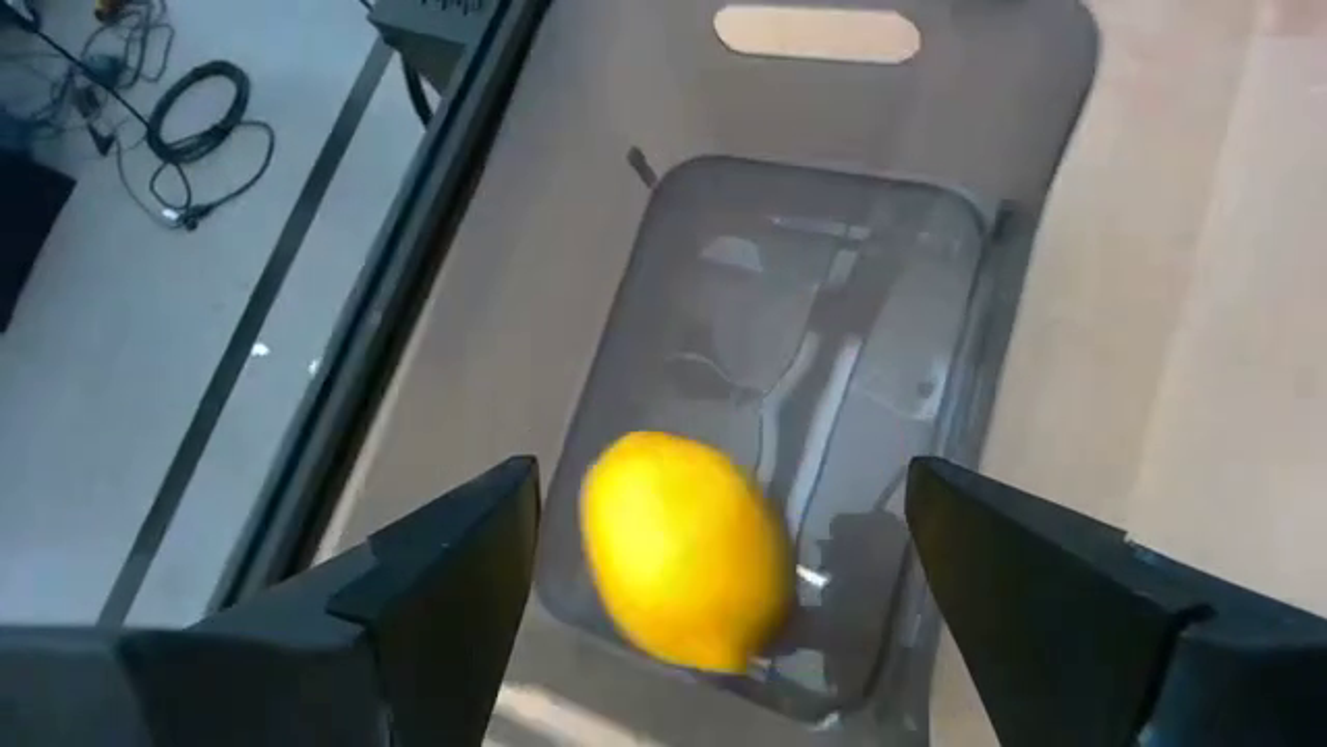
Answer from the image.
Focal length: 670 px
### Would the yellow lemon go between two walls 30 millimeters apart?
No

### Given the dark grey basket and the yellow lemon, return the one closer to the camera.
yellow lemon

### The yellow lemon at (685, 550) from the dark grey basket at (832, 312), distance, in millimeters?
99

